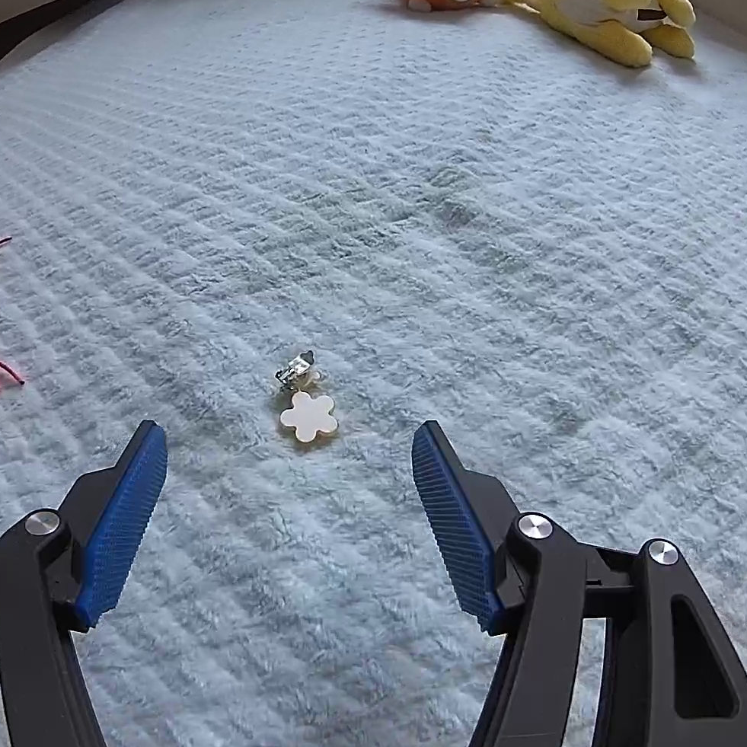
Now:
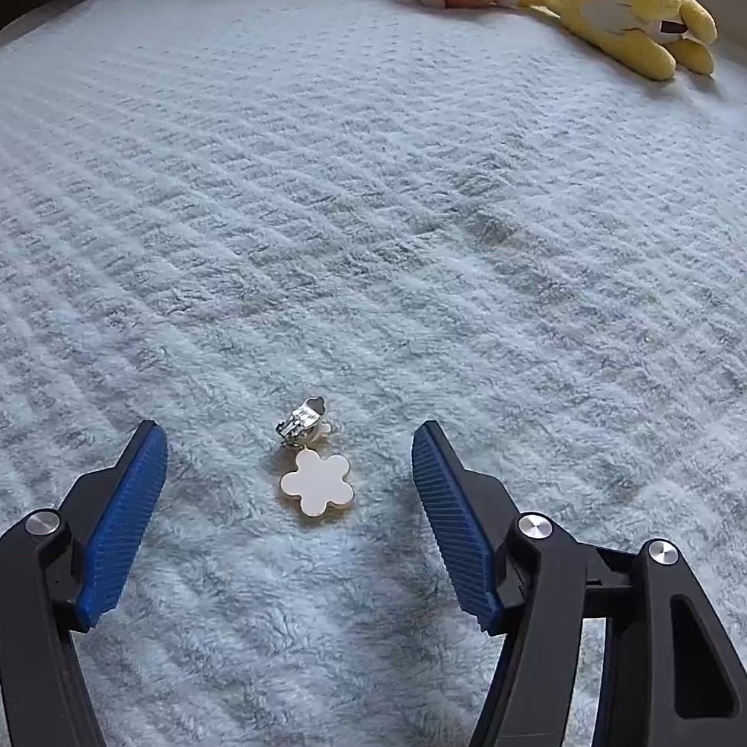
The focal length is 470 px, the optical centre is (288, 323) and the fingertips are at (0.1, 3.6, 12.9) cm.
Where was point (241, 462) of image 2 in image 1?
[249, 403]
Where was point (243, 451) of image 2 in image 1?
[251, 395]
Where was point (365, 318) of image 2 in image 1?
[347, 291]
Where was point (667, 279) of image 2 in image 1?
[619, 249]
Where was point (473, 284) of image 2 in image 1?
[439, 260]
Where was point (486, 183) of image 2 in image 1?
[453, 175]
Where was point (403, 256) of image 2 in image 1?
[380, 240]
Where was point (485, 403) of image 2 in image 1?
[445, 353]
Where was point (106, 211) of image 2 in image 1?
[132, 215]
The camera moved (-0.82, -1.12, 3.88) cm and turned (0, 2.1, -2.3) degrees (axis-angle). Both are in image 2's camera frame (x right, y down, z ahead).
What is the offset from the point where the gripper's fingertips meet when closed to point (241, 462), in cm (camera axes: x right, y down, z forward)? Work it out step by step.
In image 1: (249, 403)
Lens distortion: small
Corrected for the turn = (249, 403) rotated by (0, -2.1, 2.3) degrees = (228, 401)
Parallax in y = 401 - 462 = -61 px
Pixels from centre = 401 - 323 = 78 px
Depth = (focal length · move down - pixels from centre · move ahead) / parallax = (470 · (-1.12) - 78 · 3.88) / (-61) = (-526.4 - 302.64) / (-61) = -829.04 / (-61) = 13.6 cm
Right of the camera ≈ -1.4 cm
Down from the camera ≈ 4.2 cm
Offset = (right, down, depth) - fingertips = (-1.4, 4.2, 13.6) - (0.1, 3.6, 12.9) = (-1.5, 0.6, 0.7) cm
Would the fingertips close on that exact spot? maybe
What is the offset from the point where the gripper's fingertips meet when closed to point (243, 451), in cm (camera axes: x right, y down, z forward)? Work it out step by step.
In image 1: (251, 395)
Lens distortion: small
Corrected for the turn = (251, 395) rotated by (0, -2.1, 2.3) degrees = (231, 393)
Parallax in y = 393 - 451 = -58 px
Pixels from centre = 393 - 323 = 70 px
Depth = (focal length · move down - pixels from centre · move ahead) / parallax = (470 · (-1.12) - 70 · 3.88) / (-58) = (-526.4 - 271.6) / (-58) = -798 / (-58) = 13.8 cm
Right of the camera ≈ -1.4 cm
Down from the camera ≈ 3.9 cm
Offset = (right, down, depth) - fingertips = (-1.4, 3.9, 13.8) - (0.1, 3.6, 12.9) = (-1.5, 0.3, 0.9) cm
Would the fingertips close on that exact spot? maybe
